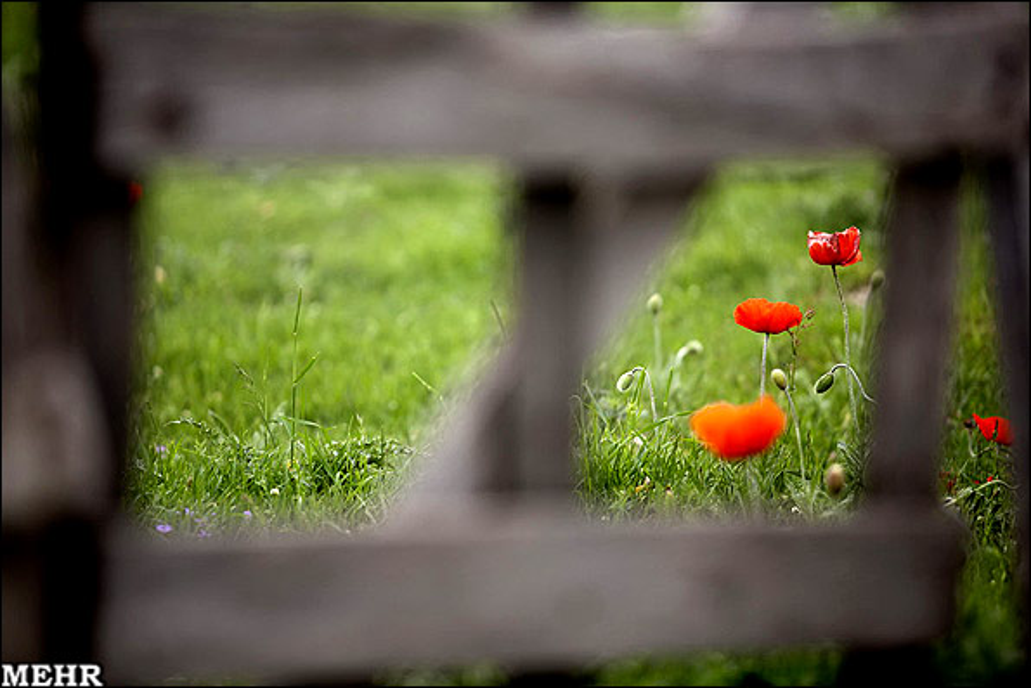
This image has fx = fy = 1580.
Distance of the flower stem at <848, 356> from camera < 4 m? -> yep
Say the depth of point <245, 146>. Roughly is fine. -> 1.3 m
Say how far the flower stem at <848, 356> is from point <245, 146>. Roughly is fine. -> 0.8 m
With point <907, 156> as zero, what's the depth of point <352, 402>? Roughly is fine. -> 0.9 m
Estimate the real-world distance between point <907, 156> and point <352, 402>. Roughly is fine. -> 1.1 m
How far does point <609, 262> lie from the point of view of this shot? Roughly is fine. -> 1.4 m
